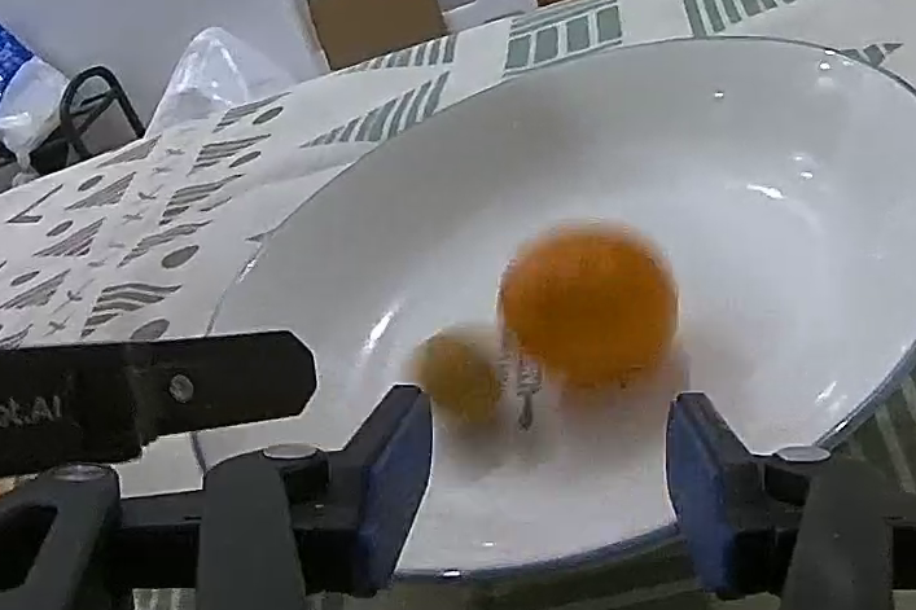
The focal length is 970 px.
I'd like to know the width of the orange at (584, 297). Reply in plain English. Width-wise, the orange at (584, 297) comes in at 4 centimetres.
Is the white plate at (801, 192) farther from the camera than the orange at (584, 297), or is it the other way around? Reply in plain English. Between the orange at (584, 297) and the white plate at (801, 192), the one that lies farther from the camera is the white plate.
